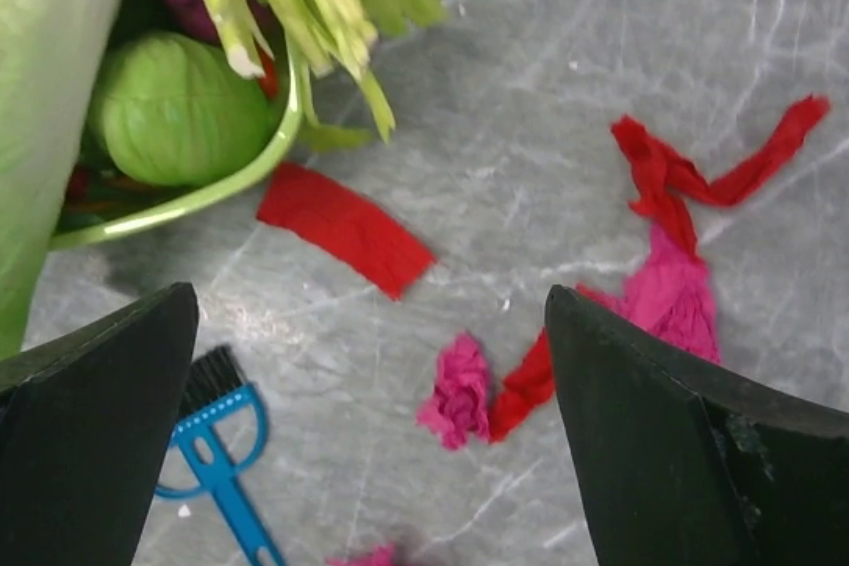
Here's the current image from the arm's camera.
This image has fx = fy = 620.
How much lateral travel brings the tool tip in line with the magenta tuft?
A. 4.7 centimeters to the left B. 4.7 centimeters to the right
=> B
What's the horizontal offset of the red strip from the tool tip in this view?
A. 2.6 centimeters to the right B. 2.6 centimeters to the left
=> B
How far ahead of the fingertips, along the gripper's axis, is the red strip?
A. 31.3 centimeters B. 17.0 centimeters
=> B
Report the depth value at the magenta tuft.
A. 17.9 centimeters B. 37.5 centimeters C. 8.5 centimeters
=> B
